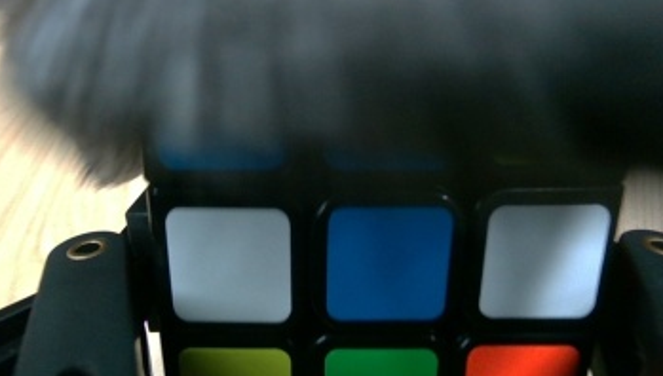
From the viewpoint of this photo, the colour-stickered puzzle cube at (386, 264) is 6.7 centimetres away.
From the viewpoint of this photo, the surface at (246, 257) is 6.7 centimetres away.
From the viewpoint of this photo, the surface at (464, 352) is 6.9 centimetres away.
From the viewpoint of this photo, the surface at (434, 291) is 6.8 centimetres away.
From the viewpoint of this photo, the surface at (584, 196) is 6.5 centimetres away.
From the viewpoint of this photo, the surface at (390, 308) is 6.8 centimetres away.
